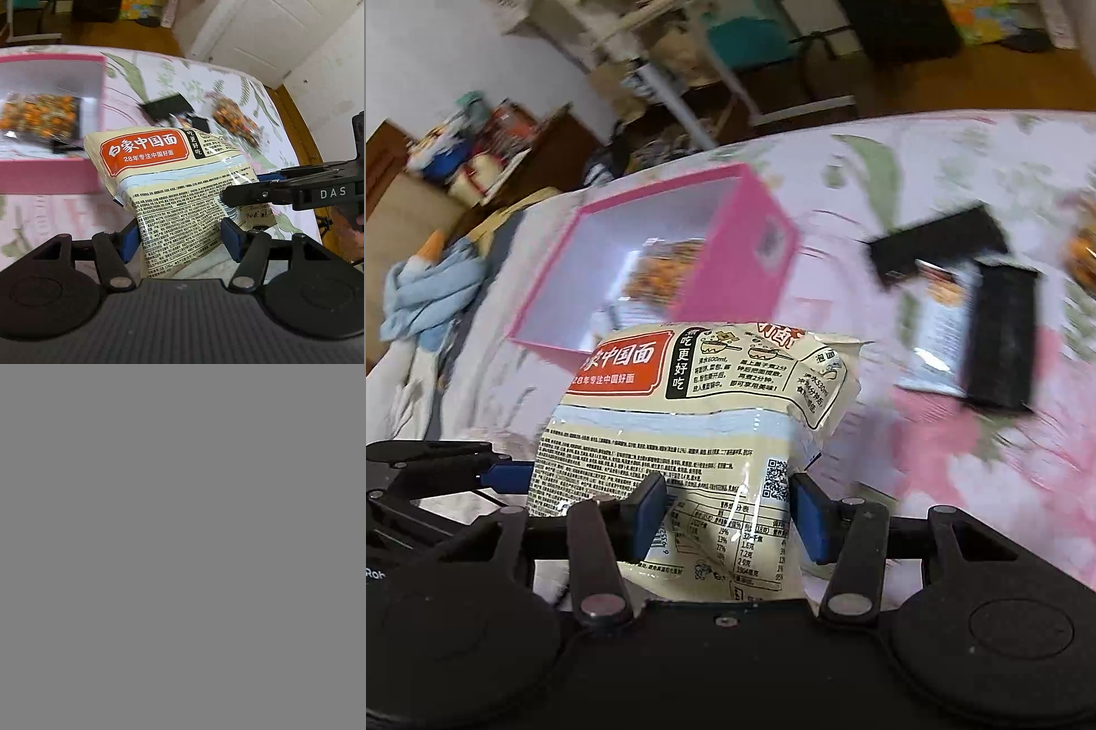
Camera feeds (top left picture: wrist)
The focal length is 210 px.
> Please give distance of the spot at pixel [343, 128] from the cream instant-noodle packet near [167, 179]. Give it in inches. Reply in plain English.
Between the spot at pixel [343, 128] and the cream instant-noodle packet near [167, 179], the distance is 66in.
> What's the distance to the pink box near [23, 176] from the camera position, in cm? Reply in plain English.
Seen from the camera, the pink box near [23, 176] lies at a depth of 21cm.
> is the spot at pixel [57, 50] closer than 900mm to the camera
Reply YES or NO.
YES
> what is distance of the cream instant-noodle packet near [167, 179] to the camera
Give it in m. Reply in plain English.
Measured from the camera, the cream instant-noodle packet near [167, 179] is 0.16m away.
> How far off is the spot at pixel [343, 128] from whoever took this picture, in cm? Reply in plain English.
Looking through the camera, the spot at pixel [343, 128] is about 121cm away.
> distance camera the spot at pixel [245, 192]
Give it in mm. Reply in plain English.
The camera sees the spot at pixel [245, 192] at a depth of 166mm.
